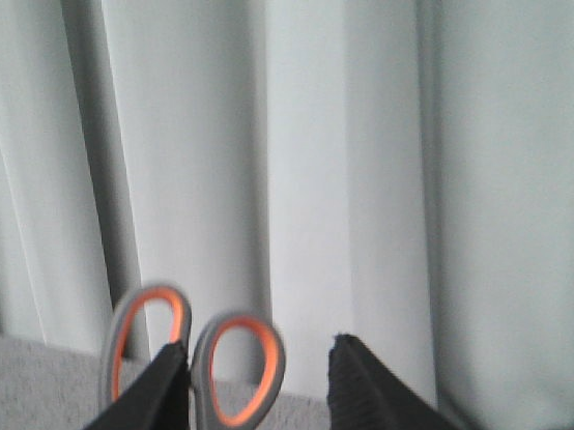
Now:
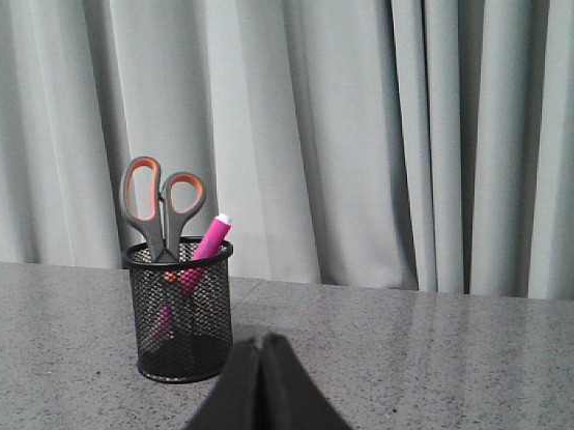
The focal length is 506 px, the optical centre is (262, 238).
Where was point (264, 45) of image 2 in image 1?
[381, 17]
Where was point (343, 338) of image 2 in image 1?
out of view
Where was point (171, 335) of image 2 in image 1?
out of view
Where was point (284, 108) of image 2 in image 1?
[405, 134]
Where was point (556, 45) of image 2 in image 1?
out of view
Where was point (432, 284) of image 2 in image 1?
out of view
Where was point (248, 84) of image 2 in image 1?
[344, 91]
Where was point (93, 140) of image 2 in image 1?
[70, 163]
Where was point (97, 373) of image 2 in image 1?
out of view
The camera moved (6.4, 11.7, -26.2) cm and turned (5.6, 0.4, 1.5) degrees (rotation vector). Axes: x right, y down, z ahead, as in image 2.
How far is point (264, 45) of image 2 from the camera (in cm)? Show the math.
In image 1: (381, 17)
Lens distortion: small
Corrected for the turn = (381, 17) rotated by (-5.6, -0.4, -1.5) degrees = (368, 71)
Parallax in x = 368 - 264 = 104 px
Pixels from centre = 368 - 262 = 106 px
Depth = (focal length × move right - pixels from centre × move ahead) / parallax = (506 × 6.4 - 106 × (-26.2)) / 104 = (3238.4 - (-2777.2)) / 104 = 6015.6 / 104 = 57.8 cm
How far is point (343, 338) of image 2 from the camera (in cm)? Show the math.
In image 1: out of view, so can't triangulate
Estimated depth ≈ 46.9 cm
